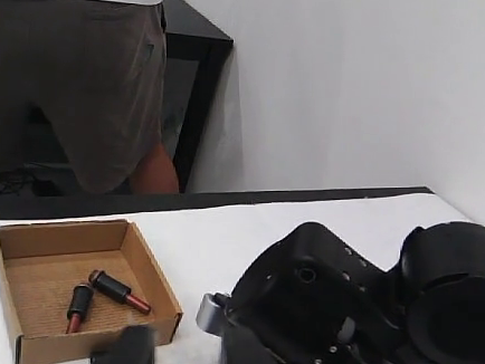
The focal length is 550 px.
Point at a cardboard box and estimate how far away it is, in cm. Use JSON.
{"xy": [41, 260], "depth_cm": 59.5}
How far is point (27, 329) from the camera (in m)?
0.511
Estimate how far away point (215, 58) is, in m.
1.422
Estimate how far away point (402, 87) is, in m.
0.981
